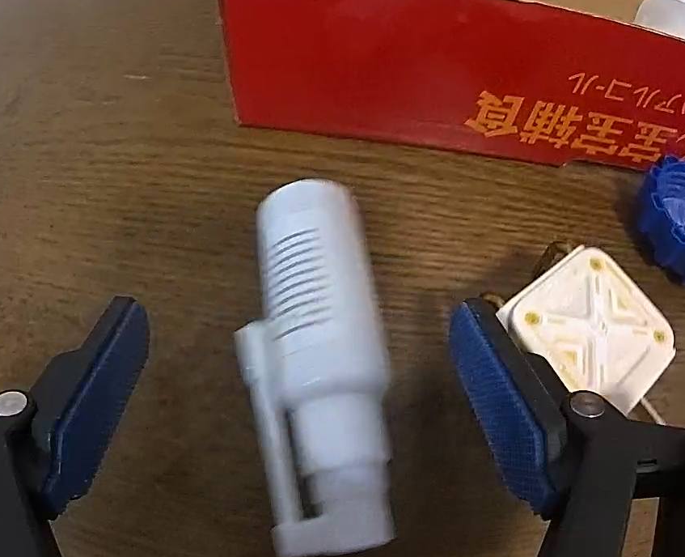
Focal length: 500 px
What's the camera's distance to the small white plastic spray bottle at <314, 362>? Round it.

10 centimetres

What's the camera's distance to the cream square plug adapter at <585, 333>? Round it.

11 centimetres

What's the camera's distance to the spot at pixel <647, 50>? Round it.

12 centimetres

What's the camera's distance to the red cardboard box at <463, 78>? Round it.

15 centimetres

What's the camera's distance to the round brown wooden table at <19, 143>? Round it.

17 centimetres

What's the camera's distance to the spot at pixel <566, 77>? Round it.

14 centimetres

